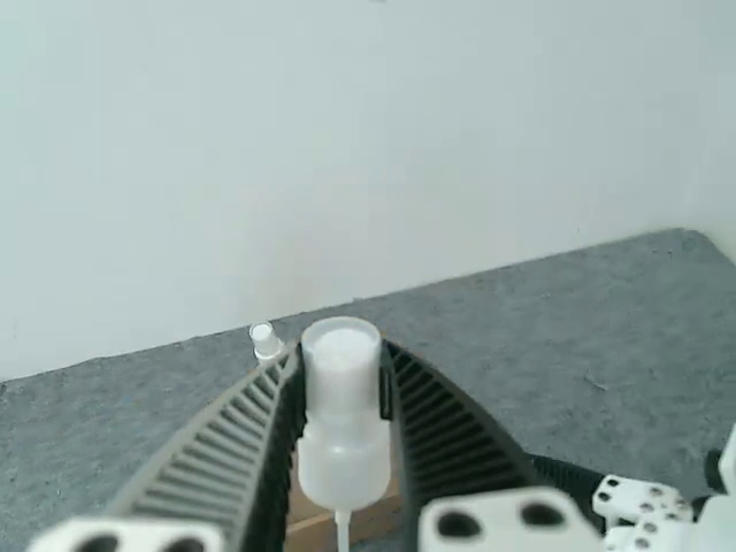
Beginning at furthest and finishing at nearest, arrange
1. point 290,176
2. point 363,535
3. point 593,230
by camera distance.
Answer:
1. point 593,230
2. point 290,176
3. point 363,535

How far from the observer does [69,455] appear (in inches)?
17.55

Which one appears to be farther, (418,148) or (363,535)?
(418,148)

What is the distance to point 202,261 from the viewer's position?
556 millimetres

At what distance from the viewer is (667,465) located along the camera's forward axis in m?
0.44

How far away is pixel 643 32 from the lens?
0.54m

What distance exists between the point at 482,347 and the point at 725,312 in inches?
11.19

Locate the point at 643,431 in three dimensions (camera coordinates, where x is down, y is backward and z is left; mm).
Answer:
(130, -463, -245)

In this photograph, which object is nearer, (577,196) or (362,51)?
(362,51)

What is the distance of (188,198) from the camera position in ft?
1.66

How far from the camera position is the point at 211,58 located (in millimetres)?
432

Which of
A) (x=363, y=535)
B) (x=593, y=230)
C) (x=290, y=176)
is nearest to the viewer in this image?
(x=363, y=535)

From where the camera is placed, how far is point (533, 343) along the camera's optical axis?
1.777 ft

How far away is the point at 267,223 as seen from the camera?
0.55 meters

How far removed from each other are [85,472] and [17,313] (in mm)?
192

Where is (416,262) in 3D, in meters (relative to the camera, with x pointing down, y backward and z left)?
(-0.028, -0.653, -0.062)

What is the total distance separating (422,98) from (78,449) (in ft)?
1.49

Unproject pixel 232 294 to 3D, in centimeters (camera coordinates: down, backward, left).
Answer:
(1.1, -59.6, 15.5)

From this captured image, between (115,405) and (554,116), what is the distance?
542mm

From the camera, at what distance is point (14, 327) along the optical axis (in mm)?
528

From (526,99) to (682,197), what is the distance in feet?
1.10

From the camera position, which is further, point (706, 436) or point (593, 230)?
point (593, 230)

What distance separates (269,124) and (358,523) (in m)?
0.35
